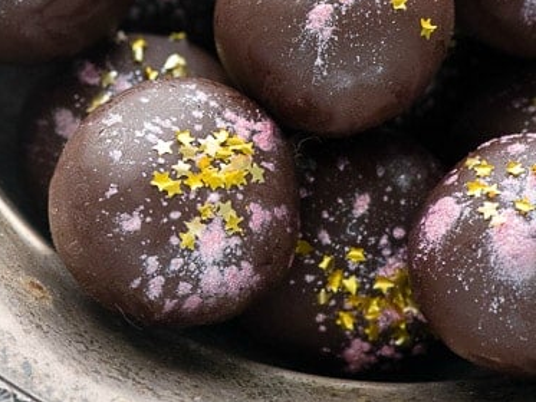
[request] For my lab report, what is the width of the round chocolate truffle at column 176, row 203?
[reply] About 2.9 cm.
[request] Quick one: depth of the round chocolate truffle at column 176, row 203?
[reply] About 25.4 cm.
